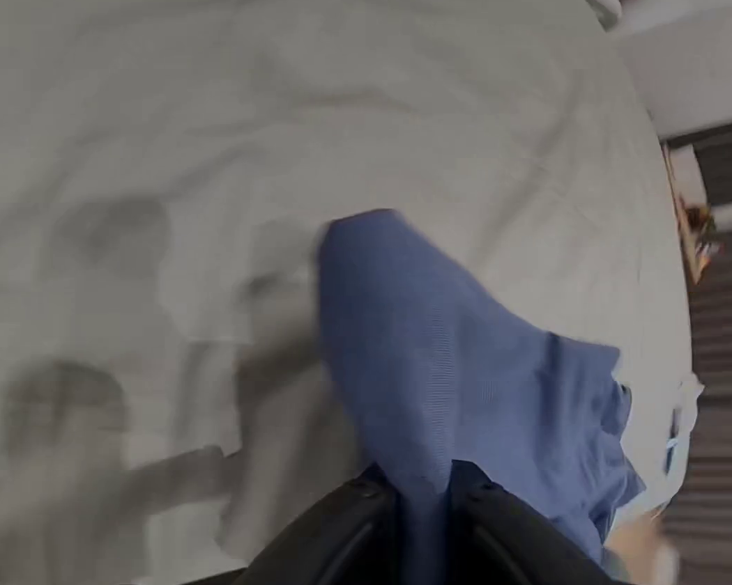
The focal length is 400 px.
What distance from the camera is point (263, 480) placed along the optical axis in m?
0.148

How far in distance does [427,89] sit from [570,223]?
0.700ft

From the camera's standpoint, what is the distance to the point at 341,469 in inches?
6.66

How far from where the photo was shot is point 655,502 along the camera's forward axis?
20.98 inches

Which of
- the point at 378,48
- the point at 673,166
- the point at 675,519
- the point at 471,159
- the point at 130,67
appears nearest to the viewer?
the point at 130,67

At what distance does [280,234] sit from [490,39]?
27.5 centimetres

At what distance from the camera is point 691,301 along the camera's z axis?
2372 mm

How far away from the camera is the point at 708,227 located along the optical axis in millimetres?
1597

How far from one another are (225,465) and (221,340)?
0.048m

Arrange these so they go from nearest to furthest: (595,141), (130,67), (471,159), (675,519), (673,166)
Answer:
(130,67) → (471,159) → (595,141) → (673,166) → (675,519)

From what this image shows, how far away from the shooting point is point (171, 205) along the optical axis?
0.136m

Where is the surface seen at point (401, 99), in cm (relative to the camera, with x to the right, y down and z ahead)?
(1.8, -11.1, 20.9)

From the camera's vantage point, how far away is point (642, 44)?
129.5cm

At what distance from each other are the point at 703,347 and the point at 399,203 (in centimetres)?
321.0

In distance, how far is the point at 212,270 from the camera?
0.478 ft

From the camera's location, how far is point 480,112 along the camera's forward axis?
262 millimetres

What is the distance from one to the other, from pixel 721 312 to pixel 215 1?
339.7 centimetres

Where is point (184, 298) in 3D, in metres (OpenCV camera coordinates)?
(-0.068, 0.002, 0.139)

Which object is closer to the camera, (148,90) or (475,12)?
(148,90)

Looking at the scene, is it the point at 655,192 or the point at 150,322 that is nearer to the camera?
the point at 150,322

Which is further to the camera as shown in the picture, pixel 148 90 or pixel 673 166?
pixel 673 166

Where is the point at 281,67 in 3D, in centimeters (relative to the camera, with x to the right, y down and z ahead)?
(-4.1, -10.1, 16.0)

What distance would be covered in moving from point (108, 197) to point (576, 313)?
0.362 metres
